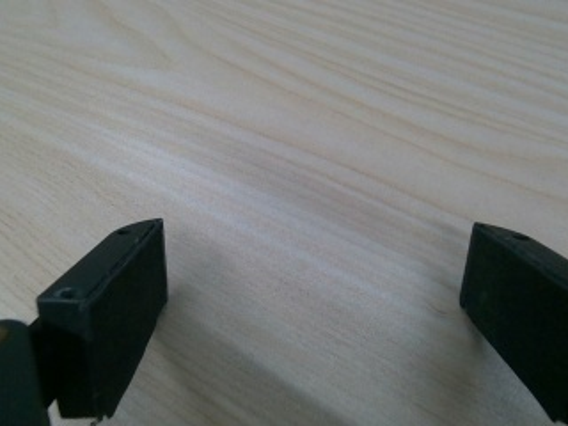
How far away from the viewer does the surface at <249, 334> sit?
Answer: 0.099 meters
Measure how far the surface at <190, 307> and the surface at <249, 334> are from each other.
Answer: 0.017 meters
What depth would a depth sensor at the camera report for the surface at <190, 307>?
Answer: 0.102 meters
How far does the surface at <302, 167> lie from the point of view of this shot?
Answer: 0.124 meters
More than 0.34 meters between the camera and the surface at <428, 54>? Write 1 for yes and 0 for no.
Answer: 0
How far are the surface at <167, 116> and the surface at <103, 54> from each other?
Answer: 0.044 meters
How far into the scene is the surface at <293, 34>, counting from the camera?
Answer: 0.156 meters
